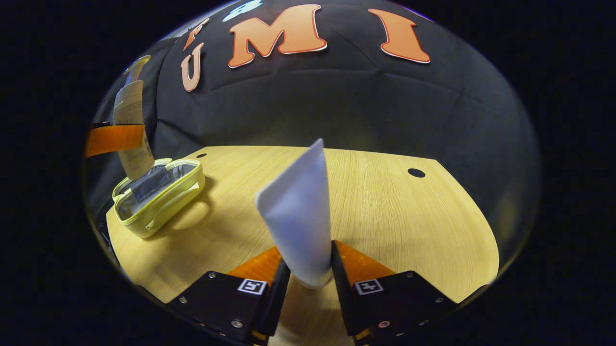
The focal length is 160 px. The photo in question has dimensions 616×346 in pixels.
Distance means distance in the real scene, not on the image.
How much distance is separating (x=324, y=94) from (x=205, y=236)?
18.91 inches

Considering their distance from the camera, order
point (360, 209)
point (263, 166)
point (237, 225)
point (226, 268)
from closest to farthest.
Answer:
point (226, 268)
point (237, 225)
point (360, 209)
point (263, 166)

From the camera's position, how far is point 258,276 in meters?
0.08

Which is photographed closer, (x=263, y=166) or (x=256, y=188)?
(x=256, y=188)

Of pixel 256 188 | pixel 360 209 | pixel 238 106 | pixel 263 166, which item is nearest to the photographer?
pixel 360 209

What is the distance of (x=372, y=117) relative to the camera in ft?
1.31

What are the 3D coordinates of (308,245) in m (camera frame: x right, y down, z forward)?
(0.000, 0.049, 0.091)

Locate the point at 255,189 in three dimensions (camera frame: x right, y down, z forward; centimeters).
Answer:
(-11.7, 3.0, 32.5)

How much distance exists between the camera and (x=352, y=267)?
0.09 meters

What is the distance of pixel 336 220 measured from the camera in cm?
23.4

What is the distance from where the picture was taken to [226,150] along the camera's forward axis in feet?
1.91

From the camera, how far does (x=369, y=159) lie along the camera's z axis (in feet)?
1.40

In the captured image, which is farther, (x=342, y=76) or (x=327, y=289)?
(x=342, y=76)

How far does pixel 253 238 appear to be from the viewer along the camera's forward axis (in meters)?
0.20

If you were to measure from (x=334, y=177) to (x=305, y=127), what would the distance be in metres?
0.24

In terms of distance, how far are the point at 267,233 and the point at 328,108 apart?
405 millimetres

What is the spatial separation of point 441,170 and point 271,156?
54.5 centimetres

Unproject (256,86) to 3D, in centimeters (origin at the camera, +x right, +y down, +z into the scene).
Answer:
(-17.3, -34.1, 40.8)

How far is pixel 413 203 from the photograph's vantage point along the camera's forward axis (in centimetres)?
24.9

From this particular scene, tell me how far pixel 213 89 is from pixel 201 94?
0.09 meters

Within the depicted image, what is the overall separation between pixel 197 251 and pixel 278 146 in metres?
0.48

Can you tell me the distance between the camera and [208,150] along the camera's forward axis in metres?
0.61
